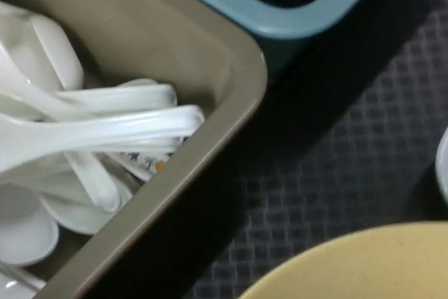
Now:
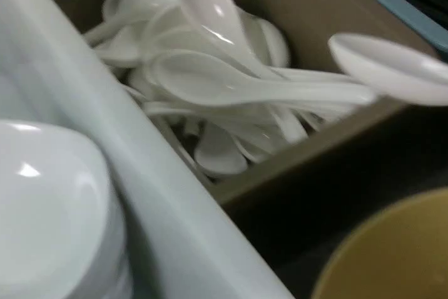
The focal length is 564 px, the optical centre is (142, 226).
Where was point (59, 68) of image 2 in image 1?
out of view
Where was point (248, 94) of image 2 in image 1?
[33, 149]
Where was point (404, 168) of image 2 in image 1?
[259, 177]
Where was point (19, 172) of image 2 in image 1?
out of view
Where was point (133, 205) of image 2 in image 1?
out of view
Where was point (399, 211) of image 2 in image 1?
out of view
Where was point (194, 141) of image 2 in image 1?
out of view
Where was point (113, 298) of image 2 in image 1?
out of view
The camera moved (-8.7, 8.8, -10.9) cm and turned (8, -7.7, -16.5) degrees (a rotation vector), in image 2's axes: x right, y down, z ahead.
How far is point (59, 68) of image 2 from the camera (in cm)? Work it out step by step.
Match in image 1: out of view, so can't triangulate
Estimated depth ≈ 34.1 cm
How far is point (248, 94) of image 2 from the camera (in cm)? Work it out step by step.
Match in image 1: (33, 149)
Lens distortion: small
Corrected for the turn = (33, 149) rotated by (-8, 7.7, 16.5) degrees = (124, 212)
Disparity in x = 124 - 248 = -124 px
Pixels from centre = 124 - 142 = -18 px
Depth = (focal length × move right - pixels from centre × move ahead) / disparity = (564 × (-8.7) - (-18) × (-10.9)) / (-124) = (-4906.8 - 196.2) / (-124) = -5103 / (-124) = 41.2 cm
